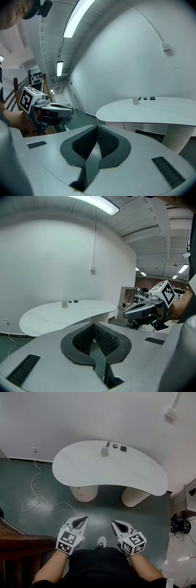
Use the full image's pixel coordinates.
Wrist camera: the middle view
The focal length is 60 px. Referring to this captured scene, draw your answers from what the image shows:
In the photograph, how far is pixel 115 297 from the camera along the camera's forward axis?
1591mm

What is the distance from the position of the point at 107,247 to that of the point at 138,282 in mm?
5891

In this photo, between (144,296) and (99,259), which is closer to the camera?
(99,259)

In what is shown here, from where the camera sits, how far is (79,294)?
38.64 inches

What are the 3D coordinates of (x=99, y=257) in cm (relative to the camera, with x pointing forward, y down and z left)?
(104.3, -72.9, -4.6)

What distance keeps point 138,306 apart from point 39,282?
1072mm

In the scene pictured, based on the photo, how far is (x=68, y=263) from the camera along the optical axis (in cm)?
75.8

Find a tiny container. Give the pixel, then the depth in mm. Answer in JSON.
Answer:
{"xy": [64, 305], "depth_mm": 627}

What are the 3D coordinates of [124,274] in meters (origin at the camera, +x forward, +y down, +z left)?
(1.641, -0.579, -0.808)

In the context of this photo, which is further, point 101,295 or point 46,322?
point 101,295

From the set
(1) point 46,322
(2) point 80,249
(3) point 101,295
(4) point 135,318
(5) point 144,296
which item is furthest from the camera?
(5) point 144,296

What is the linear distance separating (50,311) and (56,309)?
7.6 centimetres

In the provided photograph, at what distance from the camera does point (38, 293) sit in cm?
59.0

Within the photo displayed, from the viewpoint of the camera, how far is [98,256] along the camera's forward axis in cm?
101.5

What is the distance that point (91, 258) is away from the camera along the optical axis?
0.956 meters

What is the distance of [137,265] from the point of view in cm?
335.0

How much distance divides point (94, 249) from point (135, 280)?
244.59 inches

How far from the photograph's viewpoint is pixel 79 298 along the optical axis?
3.281ft
